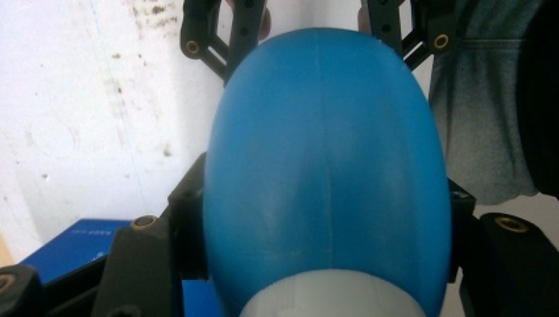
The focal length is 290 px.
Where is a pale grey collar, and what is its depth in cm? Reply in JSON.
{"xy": [330, 297], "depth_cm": 5.6}
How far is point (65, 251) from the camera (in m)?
0.284
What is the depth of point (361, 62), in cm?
7.3
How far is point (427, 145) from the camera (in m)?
0.070
